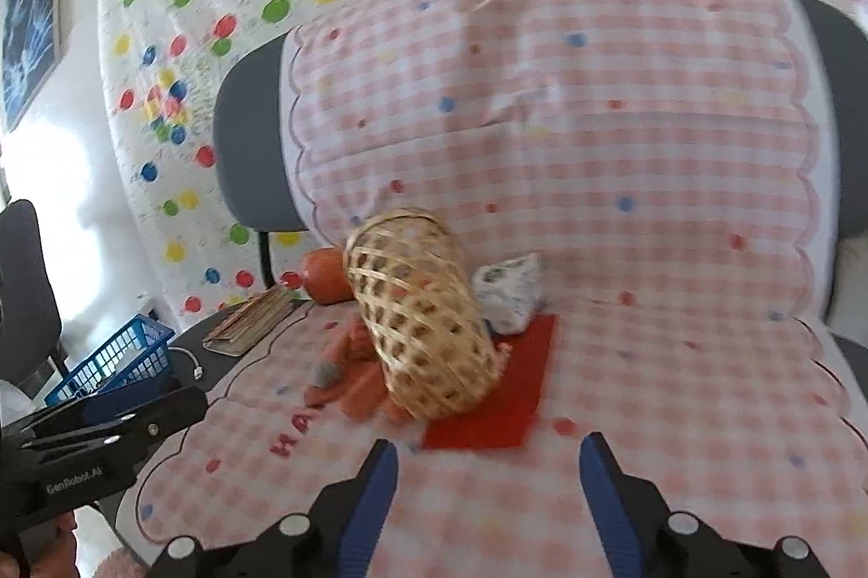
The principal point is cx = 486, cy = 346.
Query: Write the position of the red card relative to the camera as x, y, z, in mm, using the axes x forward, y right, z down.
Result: (268, 9, 30)
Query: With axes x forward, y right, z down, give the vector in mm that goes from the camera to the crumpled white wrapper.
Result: (316, 19, -43)
